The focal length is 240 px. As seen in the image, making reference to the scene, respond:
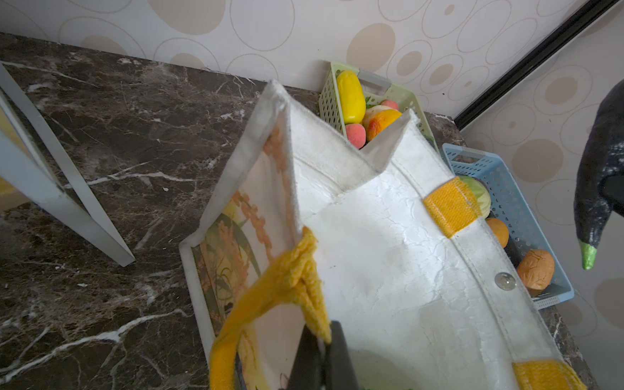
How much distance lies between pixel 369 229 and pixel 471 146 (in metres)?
0.72

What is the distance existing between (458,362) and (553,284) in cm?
40.5

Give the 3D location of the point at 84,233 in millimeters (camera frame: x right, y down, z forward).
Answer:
(-164, 27, 177)

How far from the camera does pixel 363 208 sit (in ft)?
0.69

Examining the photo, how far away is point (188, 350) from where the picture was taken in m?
0.25

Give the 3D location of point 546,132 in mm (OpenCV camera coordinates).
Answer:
(593, -148, 580)

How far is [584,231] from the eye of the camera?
207 mm

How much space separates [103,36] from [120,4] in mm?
57

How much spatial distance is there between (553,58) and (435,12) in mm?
370

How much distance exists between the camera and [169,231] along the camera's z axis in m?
0.29

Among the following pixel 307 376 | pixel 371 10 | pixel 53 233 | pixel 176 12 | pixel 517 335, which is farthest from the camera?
pixel 371 10

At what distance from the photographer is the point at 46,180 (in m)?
0.13

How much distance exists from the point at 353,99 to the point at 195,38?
10.84 inches

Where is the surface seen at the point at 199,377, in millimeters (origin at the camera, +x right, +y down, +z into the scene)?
(-115, 174, 243)

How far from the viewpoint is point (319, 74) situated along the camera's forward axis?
0.52 metres

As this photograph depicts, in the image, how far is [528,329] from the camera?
0.600 ft

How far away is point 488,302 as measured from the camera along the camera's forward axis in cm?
19.9

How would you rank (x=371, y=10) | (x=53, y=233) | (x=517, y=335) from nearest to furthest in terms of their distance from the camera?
(x=517, y=335) < (x=53, y=233) < (x=371, y=10)

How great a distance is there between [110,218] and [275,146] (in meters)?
0.27

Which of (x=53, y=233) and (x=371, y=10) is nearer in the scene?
(x=53, y=233)

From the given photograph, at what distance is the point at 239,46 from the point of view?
0.43m

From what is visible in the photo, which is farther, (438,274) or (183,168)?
(183,168)

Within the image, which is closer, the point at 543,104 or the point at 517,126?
the point at 543,104
